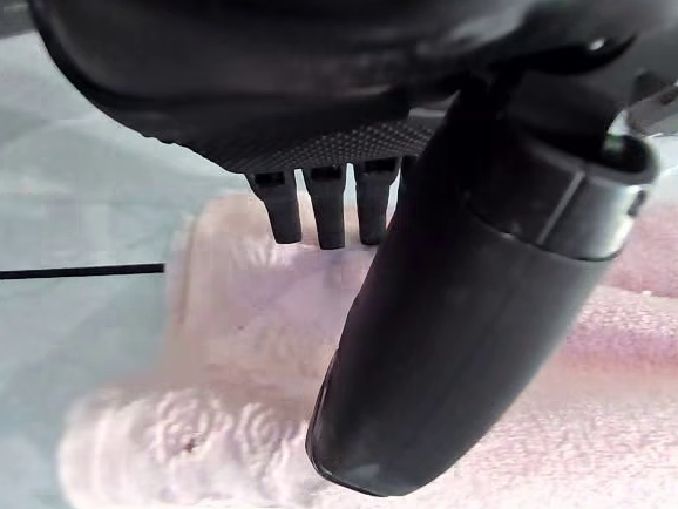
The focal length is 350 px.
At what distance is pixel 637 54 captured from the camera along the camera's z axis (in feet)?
0.138

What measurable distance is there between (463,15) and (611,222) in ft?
0.092

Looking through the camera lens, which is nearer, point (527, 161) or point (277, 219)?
point (527, 161)

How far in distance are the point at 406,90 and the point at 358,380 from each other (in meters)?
0.047

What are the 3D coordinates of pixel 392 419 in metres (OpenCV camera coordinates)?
(0.009, 0.028, 0.059)

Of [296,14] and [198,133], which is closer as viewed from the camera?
[296,14]

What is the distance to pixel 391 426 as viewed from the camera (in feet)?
0.196

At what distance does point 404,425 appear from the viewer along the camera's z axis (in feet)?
0.193

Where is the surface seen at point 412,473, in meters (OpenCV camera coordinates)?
(0.014, 0.043, 0.067)

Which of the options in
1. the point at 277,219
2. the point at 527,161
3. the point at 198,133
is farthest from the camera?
the point at 277,219

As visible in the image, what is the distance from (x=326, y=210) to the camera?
14.0cm

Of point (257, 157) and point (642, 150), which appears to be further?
point (257, 157)

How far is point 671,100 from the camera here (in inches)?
9.05

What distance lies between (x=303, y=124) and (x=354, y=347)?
1.54 inches

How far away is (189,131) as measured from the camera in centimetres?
6.3

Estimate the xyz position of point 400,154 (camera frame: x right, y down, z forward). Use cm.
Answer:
(1.4, -2.3, 8.2)

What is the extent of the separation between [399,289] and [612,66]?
0.038m

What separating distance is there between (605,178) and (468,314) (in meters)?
0.022

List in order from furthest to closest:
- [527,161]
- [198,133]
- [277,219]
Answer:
[277,219] → [198,133] → [527,161]

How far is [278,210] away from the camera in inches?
5.33

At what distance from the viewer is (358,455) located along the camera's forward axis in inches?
2.63

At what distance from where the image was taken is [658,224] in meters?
0.175
